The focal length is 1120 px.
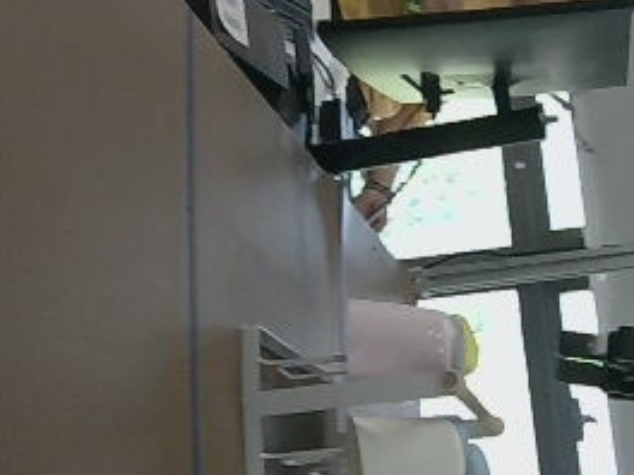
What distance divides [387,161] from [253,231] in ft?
1.449

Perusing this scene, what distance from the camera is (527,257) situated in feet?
5.048

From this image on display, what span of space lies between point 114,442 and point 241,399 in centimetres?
22.1

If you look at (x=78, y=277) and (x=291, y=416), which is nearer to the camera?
(x=78, y=277)

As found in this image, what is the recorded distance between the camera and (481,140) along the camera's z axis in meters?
1.350

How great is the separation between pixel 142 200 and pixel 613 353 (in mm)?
535

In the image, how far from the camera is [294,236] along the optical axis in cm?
108.4

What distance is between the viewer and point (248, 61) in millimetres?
1149

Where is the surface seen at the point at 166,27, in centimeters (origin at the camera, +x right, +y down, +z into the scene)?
(-11.1, -15.5, 84.6)

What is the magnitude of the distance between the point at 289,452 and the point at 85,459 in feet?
0.926

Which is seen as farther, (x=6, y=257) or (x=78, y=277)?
(x=78, y=277)

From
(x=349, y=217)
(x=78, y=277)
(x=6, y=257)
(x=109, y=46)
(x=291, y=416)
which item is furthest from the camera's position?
(x=349, y=217)

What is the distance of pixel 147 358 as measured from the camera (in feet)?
2.403

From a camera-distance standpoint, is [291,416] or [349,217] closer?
[291,416]

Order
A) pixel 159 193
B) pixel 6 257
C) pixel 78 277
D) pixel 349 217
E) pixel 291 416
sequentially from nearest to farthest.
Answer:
pixel 6 257
pixel 78 277
pixel 159 193
pixel 291 416
pixel 349 217

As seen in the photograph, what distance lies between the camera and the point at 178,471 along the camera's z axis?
756mm

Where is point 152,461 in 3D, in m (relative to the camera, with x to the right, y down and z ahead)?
(-0.105, 0.144, 0.718)

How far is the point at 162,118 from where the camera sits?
2.679 ft

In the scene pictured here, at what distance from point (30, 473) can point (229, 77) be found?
1.541ft

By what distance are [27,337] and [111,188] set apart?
148 millimetres

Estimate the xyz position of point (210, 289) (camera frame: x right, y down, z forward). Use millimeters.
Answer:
(-81, 40, 857)

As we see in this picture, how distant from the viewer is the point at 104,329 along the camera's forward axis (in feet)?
2.241

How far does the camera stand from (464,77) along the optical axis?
1.354m
